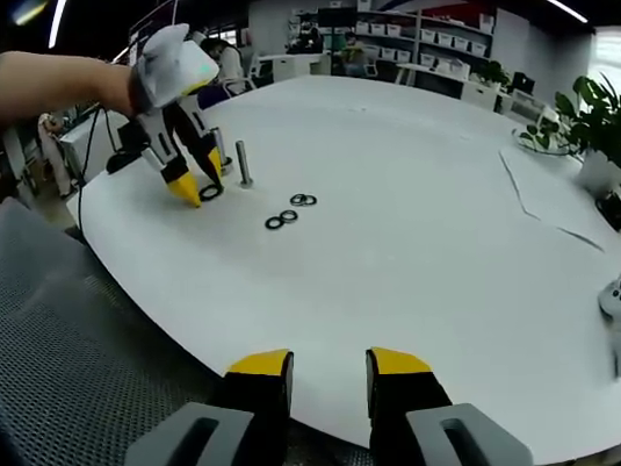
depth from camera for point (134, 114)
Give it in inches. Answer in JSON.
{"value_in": 7.2}
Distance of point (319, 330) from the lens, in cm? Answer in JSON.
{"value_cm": 16.0}
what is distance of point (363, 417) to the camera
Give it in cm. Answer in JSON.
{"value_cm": 11.4}
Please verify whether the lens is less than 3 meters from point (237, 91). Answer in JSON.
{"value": true}
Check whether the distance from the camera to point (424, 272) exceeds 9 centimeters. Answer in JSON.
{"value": true}
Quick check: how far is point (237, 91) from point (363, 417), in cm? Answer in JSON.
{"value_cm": 263.2}
